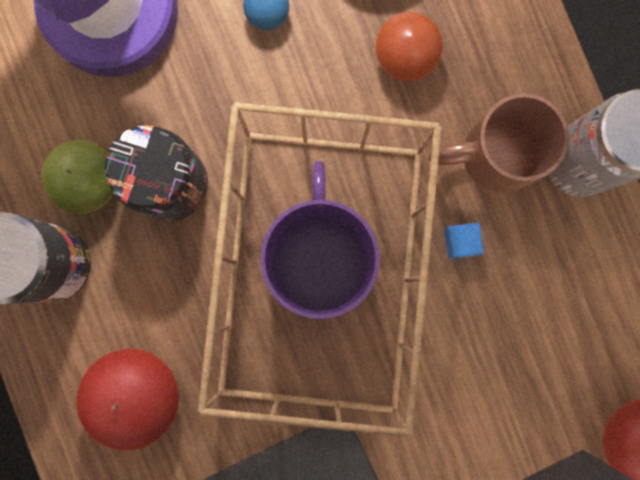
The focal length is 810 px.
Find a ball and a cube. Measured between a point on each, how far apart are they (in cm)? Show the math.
Ball: pixel (408, 46), depth ≈ 65.4 cm
Cube: pixel (463, 240), depth ≈ 67.3 cm
Offset in the image plane ≈ 16.4 cm
Depth offset = 67.3 − 65.4 = 1.9 cm
Distance = √(offset in the image plane² + depth offset²) = √(16.4² + 1.9²) = 16.5 cm
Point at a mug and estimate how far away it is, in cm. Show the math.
Pixel: (512, 144)
Edges: (473, 178), (558, 109)
Size in the image = √((558 − 473)² + (178 − 109)²) = 109 px
Physical size ≈ 9.4 cm
Distance = focal length × physical size / size in the image = 810 × 9.4 / 109 = 69.9 cm
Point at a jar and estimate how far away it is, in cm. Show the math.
Pixel: (156, 173)
Edges: (138, 211), (176, 135)
Size in the image = √((176 − 138)² + (211 − 135)²) = 85 px
Physical size ≈ 6.4 cm
Distance = focal length × physical size / size in the image = 810 × 6.4 / 85 = 61.0 cm
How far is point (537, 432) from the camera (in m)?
0.690
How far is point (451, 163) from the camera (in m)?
0.682
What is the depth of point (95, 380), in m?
0.625
